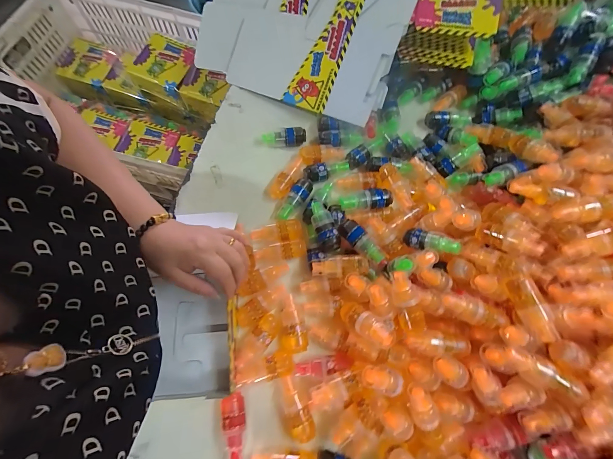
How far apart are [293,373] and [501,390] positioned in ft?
0.813

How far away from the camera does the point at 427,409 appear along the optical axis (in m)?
0.334

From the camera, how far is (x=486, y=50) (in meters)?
0.510

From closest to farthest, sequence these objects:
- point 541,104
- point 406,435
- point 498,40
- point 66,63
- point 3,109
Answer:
point 3,109 < point 406,435 < point 541,104 < point 498,40 < point 66,63

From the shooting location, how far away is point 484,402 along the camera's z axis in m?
0.343

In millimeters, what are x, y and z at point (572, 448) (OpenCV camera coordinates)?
(291, 240, 315)

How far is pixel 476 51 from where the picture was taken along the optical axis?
0.507 m

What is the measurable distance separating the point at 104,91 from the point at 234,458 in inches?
36.29

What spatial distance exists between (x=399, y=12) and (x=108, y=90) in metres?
0.763

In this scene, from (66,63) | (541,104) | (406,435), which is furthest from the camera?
(66,63)

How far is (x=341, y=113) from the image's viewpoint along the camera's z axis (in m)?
0.509

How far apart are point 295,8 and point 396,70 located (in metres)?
0.222

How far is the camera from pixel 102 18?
0.779 meters

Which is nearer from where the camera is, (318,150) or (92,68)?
(318,150)

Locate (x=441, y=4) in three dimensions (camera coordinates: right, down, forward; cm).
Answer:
(22.1, -36.7, 46.8)

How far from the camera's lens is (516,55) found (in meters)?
0.513

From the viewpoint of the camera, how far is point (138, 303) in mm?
290

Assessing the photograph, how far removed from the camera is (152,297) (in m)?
0.304

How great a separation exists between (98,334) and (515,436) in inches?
18.38

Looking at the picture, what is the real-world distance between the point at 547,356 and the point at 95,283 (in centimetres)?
47.7

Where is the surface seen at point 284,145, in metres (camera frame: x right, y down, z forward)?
(-0.040, -0.153, 0.521)

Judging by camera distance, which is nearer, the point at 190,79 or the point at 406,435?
the point at 406,435

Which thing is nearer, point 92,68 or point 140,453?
point 140,453
